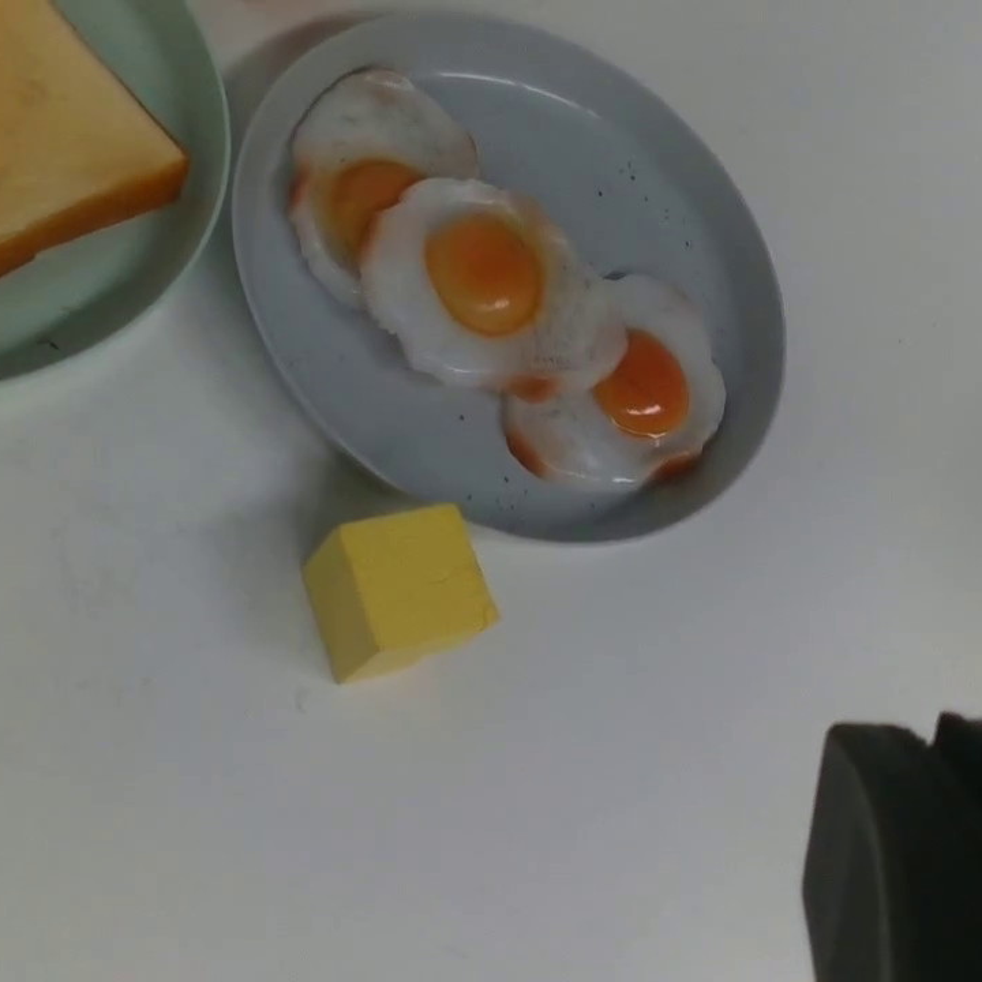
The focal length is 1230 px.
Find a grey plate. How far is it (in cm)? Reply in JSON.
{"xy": [588, 145], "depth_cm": 43.1}
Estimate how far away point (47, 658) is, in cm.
30.5
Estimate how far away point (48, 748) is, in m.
0.298
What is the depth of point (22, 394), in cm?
32.7
